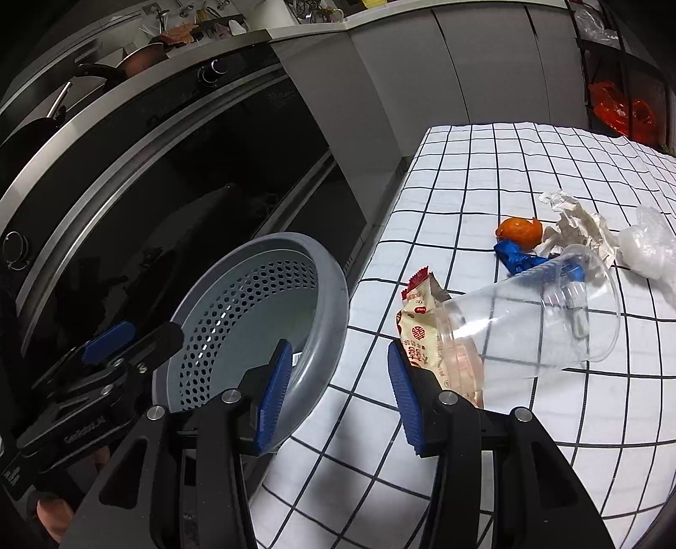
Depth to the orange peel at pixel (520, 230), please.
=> Maybe 166 millimetres.
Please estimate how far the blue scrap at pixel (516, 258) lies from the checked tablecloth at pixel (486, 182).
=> Straight line: 134 millimetres.
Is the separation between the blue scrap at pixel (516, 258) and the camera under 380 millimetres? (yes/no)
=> Yes
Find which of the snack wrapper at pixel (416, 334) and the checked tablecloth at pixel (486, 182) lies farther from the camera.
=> The checked tablecloth, it's more distant.
